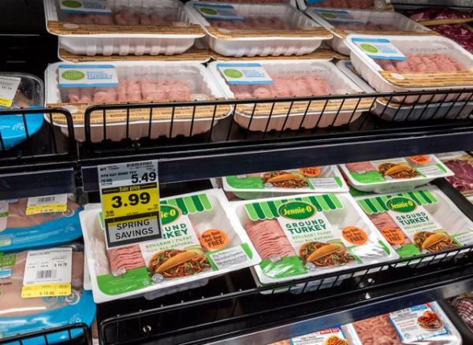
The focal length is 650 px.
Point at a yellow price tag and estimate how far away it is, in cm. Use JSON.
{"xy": [130, 200], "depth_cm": 73.3}
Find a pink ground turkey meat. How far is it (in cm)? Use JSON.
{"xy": [132, 91], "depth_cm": 82.9}
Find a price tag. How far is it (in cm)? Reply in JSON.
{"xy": [130, 202], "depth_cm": 73.4}
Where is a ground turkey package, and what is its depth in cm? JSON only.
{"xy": [172, 254], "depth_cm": 88.4}
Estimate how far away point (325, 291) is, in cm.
94.2
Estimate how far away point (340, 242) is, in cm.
97.0
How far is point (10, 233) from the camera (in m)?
0.90
